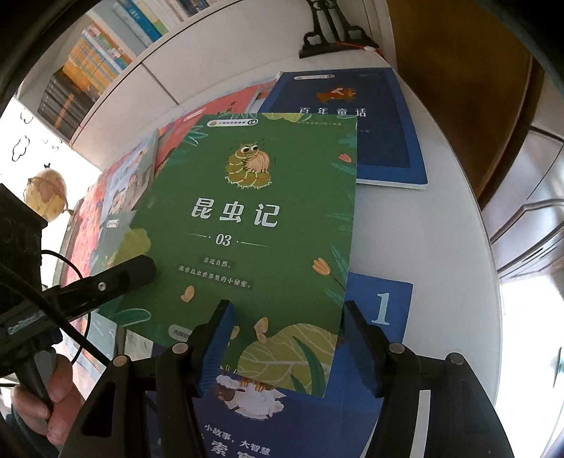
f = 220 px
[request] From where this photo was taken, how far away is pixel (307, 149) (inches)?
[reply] 6.3
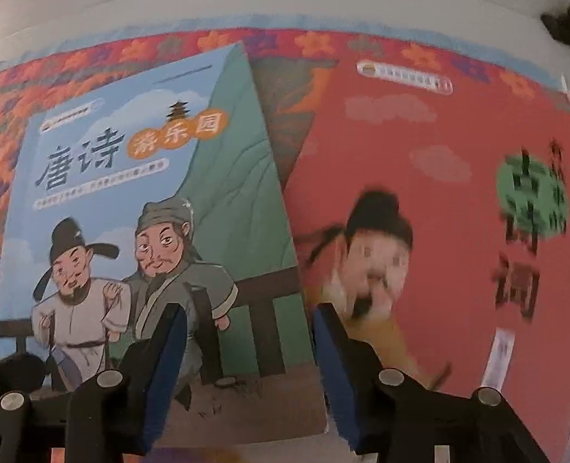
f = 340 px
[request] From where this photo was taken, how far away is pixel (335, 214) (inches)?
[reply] 5.6
